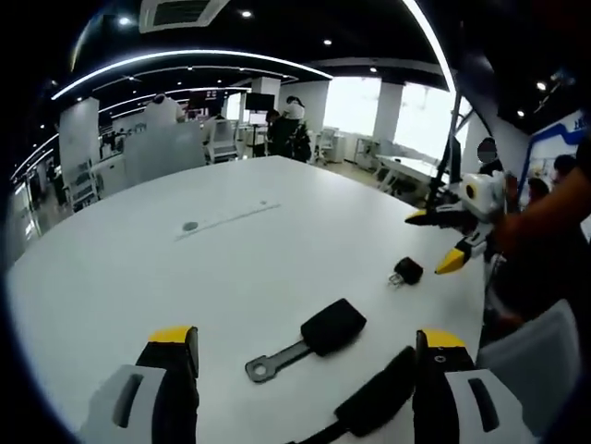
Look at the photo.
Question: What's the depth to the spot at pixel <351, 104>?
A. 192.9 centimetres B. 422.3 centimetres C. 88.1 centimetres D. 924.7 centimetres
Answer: B

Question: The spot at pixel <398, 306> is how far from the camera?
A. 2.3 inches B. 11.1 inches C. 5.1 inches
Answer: B

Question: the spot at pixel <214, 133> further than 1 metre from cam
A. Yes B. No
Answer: A

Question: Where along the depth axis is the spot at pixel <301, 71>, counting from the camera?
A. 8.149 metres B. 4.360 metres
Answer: B

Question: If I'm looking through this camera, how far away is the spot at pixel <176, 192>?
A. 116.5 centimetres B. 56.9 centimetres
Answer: B

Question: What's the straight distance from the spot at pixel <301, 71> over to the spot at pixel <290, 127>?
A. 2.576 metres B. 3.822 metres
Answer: B

